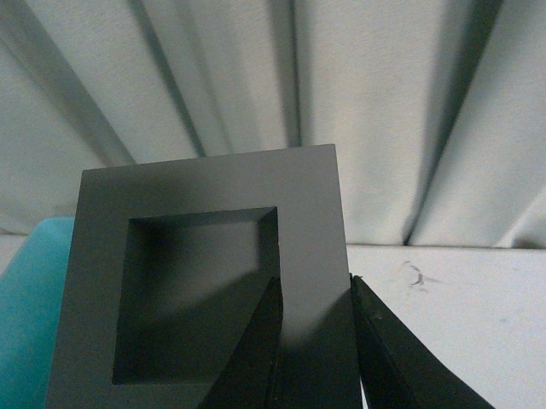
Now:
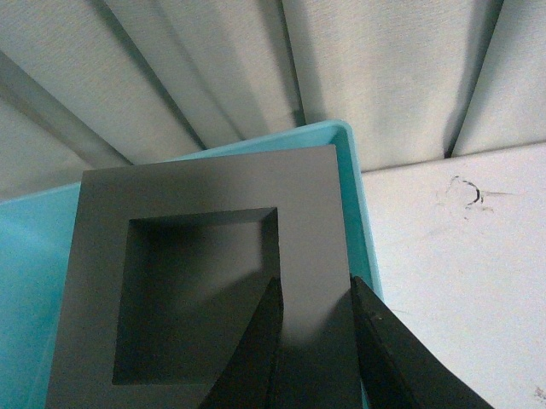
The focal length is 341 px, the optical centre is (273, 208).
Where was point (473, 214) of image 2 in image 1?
[414, 292]
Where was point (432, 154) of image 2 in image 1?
[392, 240]
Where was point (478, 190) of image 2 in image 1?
[420, 274]
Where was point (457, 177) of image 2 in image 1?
[407, 262]
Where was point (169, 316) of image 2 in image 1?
moved
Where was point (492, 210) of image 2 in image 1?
[427, 292]
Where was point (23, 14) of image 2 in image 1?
[136, 114]
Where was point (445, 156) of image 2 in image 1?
[402, 243]
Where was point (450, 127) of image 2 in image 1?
[406, 225]
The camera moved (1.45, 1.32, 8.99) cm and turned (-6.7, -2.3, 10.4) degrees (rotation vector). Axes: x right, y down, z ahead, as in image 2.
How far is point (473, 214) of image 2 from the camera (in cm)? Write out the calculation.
Match in image 1: (414, 292)
Lens distortion: small
Without the rotation = (414, 292) rotated by (6.7, 2.3, -10.4) degrees = (437, 224)
Parallax in x = 437 - 473 = -36 px
Pixels from centre = 437 - 273 = 164 px
Depth = (focal length * move right - pixels from centre * move ahead) / parallax = (341 * 1.45 - 164 * 8.99) / (-36) = (494.45 - 1474.36) / (-36) = -979.91 / (-36) = 27.2 cm
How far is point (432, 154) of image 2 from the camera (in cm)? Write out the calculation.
Match in image 1: (392, 240)
Lens distortion: small
Without the rotation = (392, 240) rotated by (6.7, 2.3, -10.4) degrees = (408, 177)
Parallax in x = 408 - 432 = -24 px
Pixels from centre = 408 - 273 = 135 px
Depth = (focal length * move right - pixels from centre * move ahead) / parallax = (341 * 1.45 - 135 * 8.99) / (-24) = (494.45 - 1213.65) / (-24) = -719.2 / (-24) = 30.0 cm
